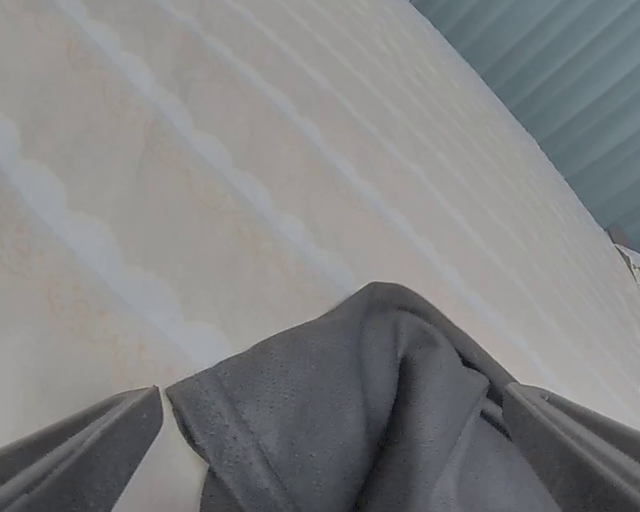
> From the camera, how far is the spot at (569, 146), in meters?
1.29
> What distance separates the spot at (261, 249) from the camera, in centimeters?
16
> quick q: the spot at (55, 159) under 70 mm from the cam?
No.
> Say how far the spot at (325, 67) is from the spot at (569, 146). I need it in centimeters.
143
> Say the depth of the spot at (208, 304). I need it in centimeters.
14
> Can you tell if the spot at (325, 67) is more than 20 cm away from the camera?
Yes.
